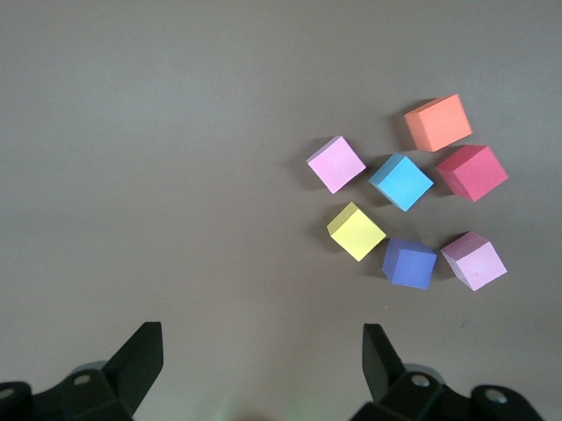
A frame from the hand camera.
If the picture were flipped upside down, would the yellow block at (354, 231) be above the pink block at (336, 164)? Yes
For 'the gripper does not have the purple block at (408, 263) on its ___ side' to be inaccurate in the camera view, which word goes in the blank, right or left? Right
